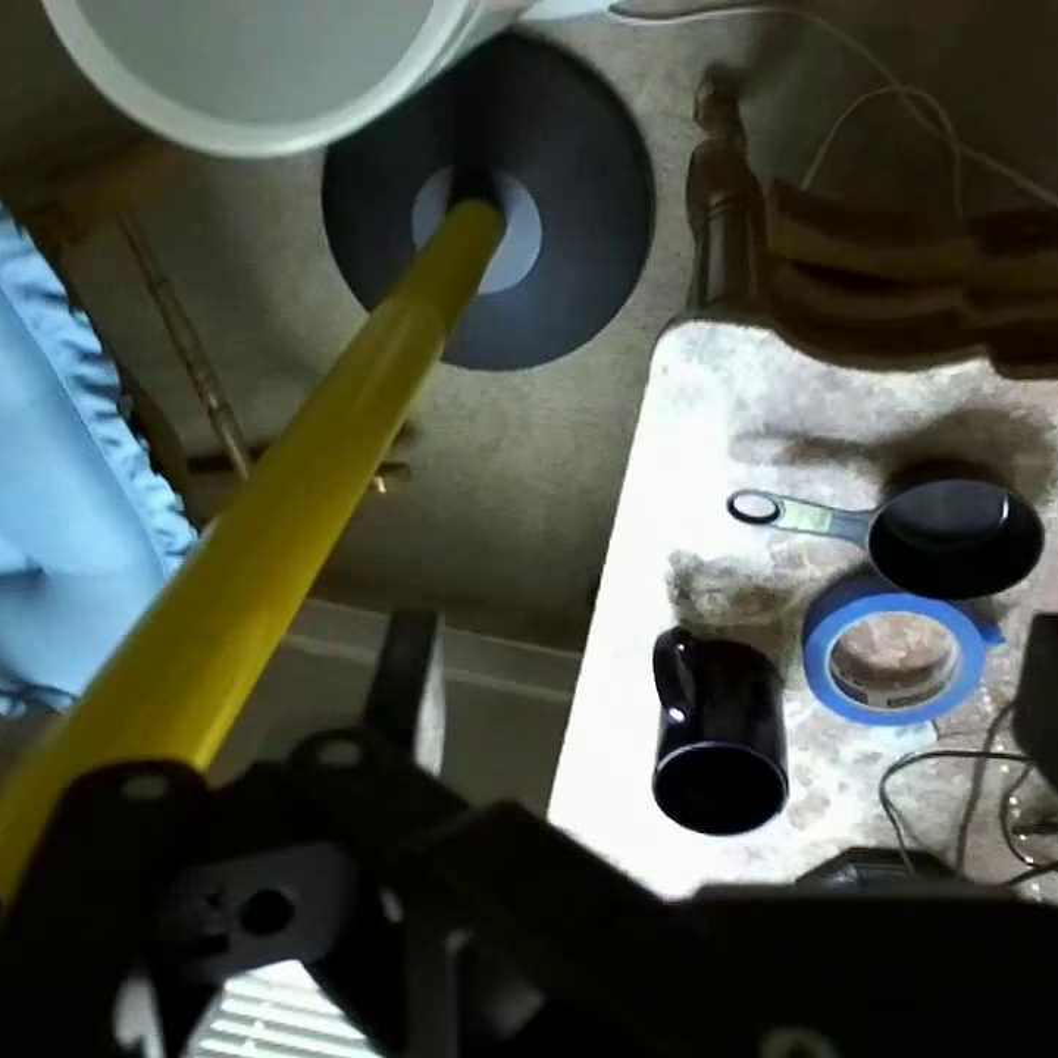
Point to the measuring cup.
(952, 542)
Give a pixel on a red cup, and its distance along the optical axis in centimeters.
There isn't a red cup in this view.
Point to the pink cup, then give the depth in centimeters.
I'd need a view that shows the pink cup, and this one doesn't.
Point to a mug, then give the depth in centimeters.
(725, 732), 63.7 cm
